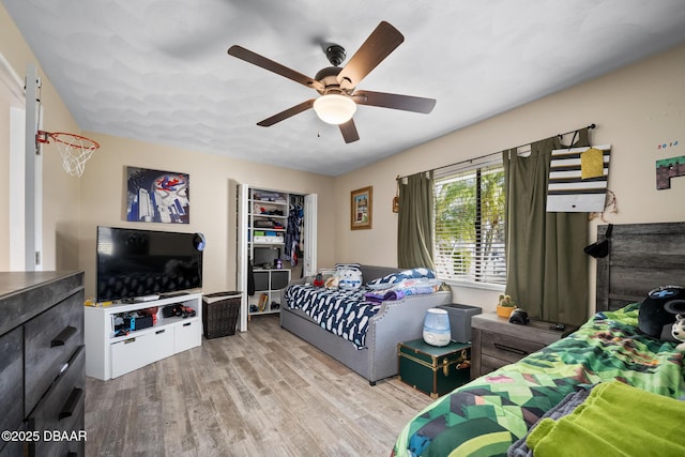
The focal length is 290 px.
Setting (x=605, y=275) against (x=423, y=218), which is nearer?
(x=605, y=275)

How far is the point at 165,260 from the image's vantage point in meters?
3.26

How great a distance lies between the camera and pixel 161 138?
352 cm

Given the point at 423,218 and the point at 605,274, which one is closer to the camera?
the point at 605,274

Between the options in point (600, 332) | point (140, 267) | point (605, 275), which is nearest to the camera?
point (600, 332)

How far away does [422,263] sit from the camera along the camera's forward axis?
3.44m

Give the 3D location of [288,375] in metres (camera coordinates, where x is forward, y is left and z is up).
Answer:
(2.62, 0.49, -1.34)

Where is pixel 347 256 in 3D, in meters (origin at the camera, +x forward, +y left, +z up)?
(4.88, -0.08, -0.47)

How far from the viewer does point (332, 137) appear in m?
3.39

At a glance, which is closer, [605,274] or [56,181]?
[605,274]

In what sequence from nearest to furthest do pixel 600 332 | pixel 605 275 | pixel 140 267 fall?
pixel 600 332
pixel 605 275
pixel 140 267

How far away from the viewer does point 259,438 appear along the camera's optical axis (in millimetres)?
1786

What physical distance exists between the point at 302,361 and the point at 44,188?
2660 millimetres

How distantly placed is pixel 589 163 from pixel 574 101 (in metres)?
0.54

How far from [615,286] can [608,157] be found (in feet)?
3.03

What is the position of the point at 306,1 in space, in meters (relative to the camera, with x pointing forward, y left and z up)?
(1.51, 0.19, 1.19)

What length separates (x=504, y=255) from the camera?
2.72 m

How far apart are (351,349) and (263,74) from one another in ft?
8.07

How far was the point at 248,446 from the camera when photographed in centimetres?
171

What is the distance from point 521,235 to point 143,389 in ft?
11.3

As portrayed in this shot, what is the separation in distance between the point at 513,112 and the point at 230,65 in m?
2.46

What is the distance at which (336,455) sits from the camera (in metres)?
1.64

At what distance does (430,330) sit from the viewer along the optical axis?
2.54 metres
